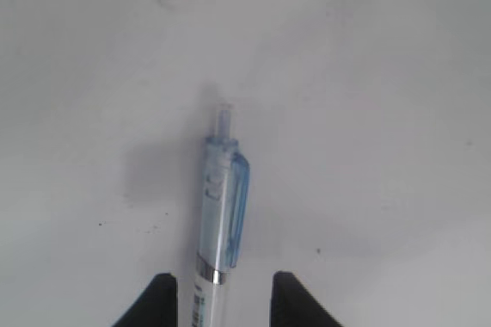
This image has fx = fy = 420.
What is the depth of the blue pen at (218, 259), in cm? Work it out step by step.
Real size: about 1.5 cm
Edges: (196, 258), (236, 261)
Apparent size = sqrt((236 - 196)^2 + (261 - 258)^2) = 40 px
Distance = focal length * real size / apparent size = 420 * 1.5 / 40 = 15.8 cm
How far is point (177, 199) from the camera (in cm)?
15.0
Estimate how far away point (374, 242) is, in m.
0.153
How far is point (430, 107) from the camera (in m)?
0.135
